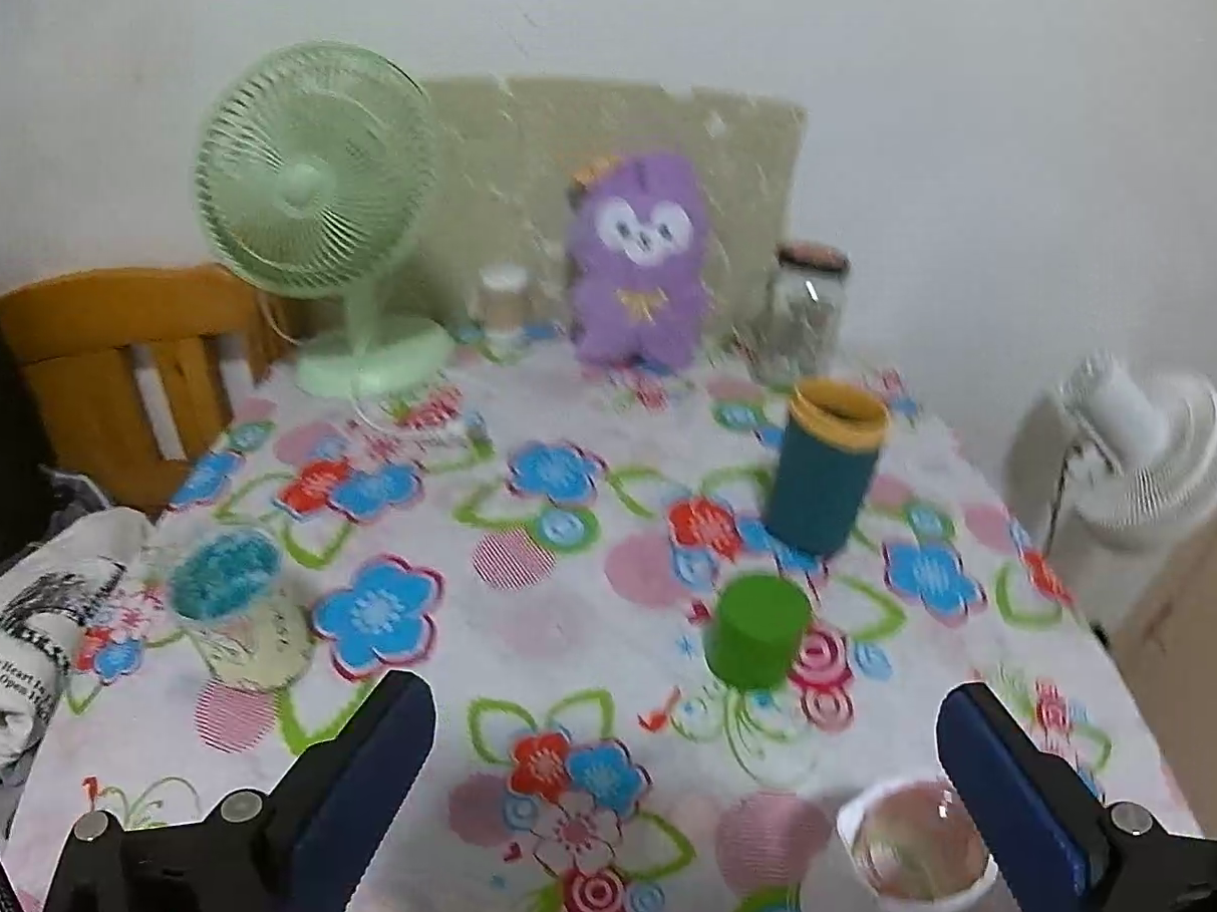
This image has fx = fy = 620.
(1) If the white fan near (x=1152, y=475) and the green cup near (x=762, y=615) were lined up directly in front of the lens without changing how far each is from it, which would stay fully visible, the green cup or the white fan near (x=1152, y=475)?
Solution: The green cup
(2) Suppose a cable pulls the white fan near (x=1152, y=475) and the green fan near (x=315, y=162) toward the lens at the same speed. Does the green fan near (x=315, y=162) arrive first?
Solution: Yes
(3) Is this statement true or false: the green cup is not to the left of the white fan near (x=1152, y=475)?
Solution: False
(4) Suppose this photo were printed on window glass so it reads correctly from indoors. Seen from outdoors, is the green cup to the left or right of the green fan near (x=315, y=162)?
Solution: Left
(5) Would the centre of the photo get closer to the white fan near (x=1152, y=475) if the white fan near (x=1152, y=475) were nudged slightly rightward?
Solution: No
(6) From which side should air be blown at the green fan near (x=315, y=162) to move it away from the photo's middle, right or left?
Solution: Right
